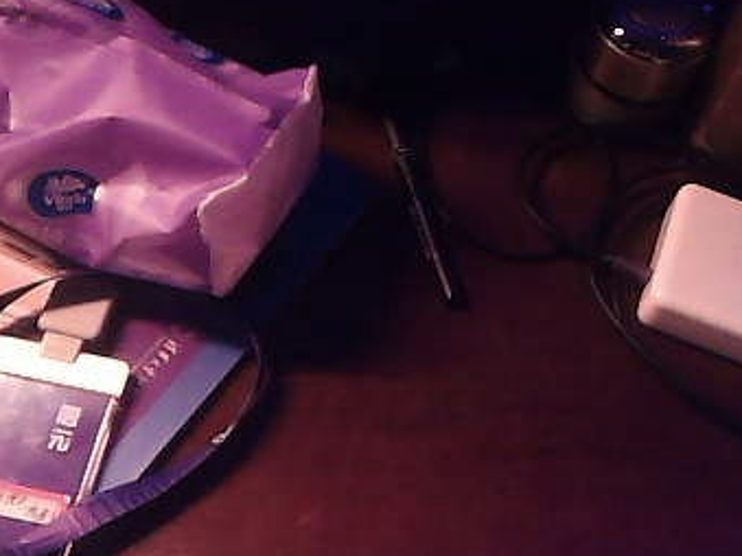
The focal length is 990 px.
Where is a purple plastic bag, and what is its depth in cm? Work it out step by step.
Position in the image: (125, 147)
Edges: (67, 255), (163, 27)
Apparent span = √((163 − 67)² + (255 − 27)²) = 247 px
Physical span ≈ 10.4 cm
Depth = focal length × physical span ÷ apparent span = 990 × 10.4 ÷ 247 = 41.7 cm
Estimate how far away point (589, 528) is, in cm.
43.1
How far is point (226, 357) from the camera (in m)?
0.438
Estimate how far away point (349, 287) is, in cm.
47.2
